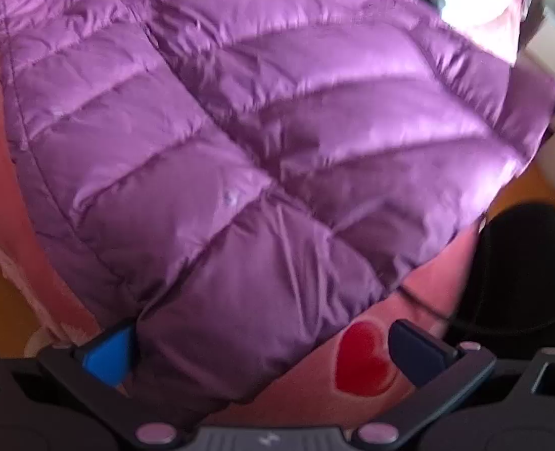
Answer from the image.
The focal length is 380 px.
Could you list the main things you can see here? Quilted puffy fabric item, pink fabric, dark object, gripper
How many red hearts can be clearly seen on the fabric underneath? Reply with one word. One
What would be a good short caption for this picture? Gripper over a purple puffer garment
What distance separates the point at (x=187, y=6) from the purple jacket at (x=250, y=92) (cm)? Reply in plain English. The point at (x=187, y=6) and the purple jacket at (x=250, y=92) are 8.8 centimeters apart.
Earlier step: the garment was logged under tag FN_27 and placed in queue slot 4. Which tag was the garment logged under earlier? The garment was logged under tag FN_27.
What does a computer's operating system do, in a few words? Manages hardware and runs programs
